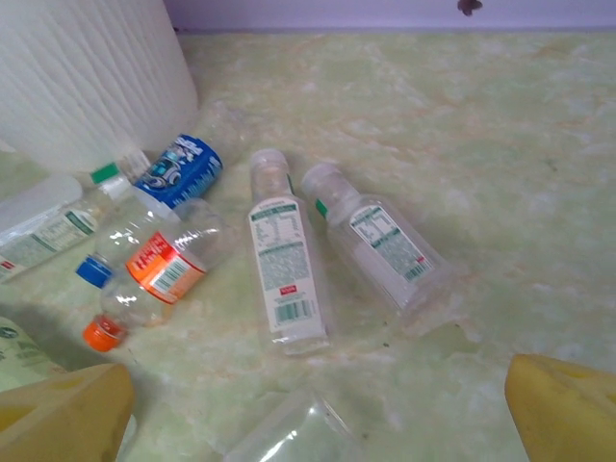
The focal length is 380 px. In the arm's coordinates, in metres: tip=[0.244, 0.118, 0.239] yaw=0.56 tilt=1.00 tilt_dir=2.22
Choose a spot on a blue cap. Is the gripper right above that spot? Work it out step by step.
Blue cap: at (94, 271)
Where the gripper would land: (359, 437)
Offset right in the picture ~ -0.226 m
Offset up in the picture ~ 0.133 m
Picture right, in the arm's axes = (cos(yaw), sin(yaw)) = (cos(0.56), sin(0.56)) = (0.847, 0.531)
Picture up, in the arm's axes = (-sin(yaw), cos(yaw)) = (-0.531, 0.847)
Move = offset right * picture right + offset up * picture up = -0.226 * (0.847, 0.531) + 0.133 * (-0.531, 0.847) = (-0.262, -0.007) m
New position = tip + move = (0.244, 0.118) + (-0.262, -0.007) = (-0.018, 0.111) m
Length of the move = sqrt((-0.262)**2 + (-0.007)**2) = 0.262 m
Lined up (within 0.02 m)? 0.262 >= 0.02, so no
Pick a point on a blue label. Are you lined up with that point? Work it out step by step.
Blue label: at (187, 168)
Where the gripper would land: (359, 437)
Offset right in the picture ~ -0.149 m
Offset up in the picture ~ 0.235 m
Picture right, in the arm's axes = (cos(yaw), sin(yaw)) = (cos(0.56), sin(0.56)) = (0.847, 0.531)
Picture up, in the arm's axes = (-sin(yaw), cos(yaw)) = (-0.531, 0.847)
Move = offset right * picture right + offset up * picture up = -0.149 * (0.847, 0.531) + 0.235 * (-0.531, 0.847) = (-0.251, 0.120) m
New position = tip + move = (0.244, 0.118) + (-0.251, 0.120) = (-0.007, 0.238) m
Length of the move = sqrt((-0.251)**2 + 0.120**2) = 0.278 m
Lined up (within 0.02 m)? 0.278 >= 0.02, so no
